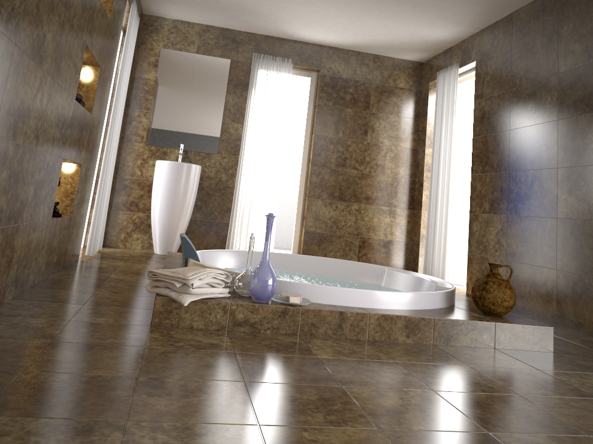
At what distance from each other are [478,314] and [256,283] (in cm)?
125

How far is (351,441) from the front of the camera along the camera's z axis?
1.48 metres

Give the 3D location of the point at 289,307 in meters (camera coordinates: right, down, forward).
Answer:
(-0.03, 0.38, 2.55)

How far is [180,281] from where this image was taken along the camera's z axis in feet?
7.94

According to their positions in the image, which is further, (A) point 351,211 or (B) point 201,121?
(A) point 351,211

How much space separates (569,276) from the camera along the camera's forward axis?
12.0 ft

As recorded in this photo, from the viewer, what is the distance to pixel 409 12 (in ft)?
15.0

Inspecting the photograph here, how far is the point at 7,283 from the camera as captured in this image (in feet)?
8.19

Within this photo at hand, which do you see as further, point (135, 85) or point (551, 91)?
point (135, 85)

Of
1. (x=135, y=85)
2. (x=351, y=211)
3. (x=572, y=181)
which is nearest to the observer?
(x=572, y=181)

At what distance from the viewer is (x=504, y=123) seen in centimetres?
442

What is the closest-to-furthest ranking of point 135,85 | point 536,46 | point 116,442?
point 116,442 < point 536,46 < point 135,85

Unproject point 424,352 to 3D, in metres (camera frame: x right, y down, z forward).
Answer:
(0.57, 0.57, 2.52)

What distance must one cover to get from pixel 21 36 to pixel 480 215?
397 cm

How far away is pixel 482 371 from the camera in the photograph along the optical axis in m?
2.31

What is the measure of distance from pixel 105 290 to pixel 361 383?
5.67ft

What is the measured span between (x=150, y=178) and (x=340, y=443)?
4445 mm

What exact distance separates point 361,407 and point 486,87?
12.5 ft

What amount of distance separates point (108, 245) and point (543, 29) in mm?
4514

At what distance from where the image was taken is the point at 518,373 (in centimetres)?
235

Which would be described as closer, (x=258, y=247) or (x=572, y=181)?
(x=572, y=181)

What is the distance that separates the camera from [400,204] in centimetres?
607

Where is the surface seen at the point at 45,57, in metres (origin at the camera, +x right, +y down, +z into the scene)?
(-1.18, -0.76, 2.31)
